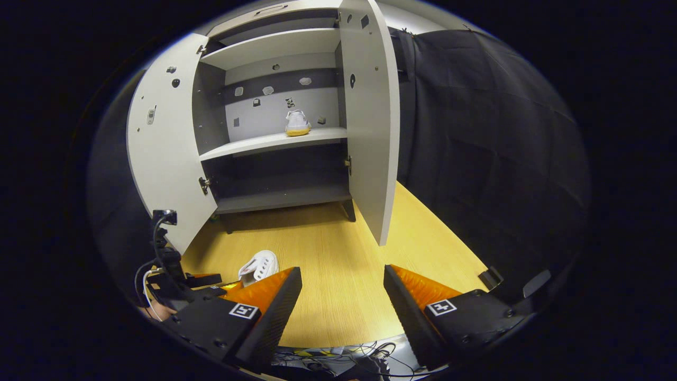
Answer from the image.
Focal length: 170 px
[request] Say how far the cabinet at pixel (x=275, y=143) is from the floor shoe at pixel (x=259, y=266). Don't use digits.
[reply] thirty-five centimetres
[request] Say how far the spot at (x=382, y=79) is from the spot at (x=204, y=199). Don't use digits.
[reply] fifty-four centimetres
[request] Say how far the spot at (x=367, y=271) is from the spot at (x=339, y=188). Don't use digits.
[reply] thirty centimetres
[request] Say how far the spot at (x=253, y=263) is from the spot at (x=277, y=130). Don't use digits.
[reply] fifty-eight centimetres
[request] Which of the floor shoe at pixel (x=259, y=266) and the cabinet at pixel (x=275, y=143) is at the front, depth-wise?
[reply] the floor shoe
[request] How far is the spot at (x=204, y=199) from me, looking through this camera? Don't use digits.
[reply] thirty-eight centimetres
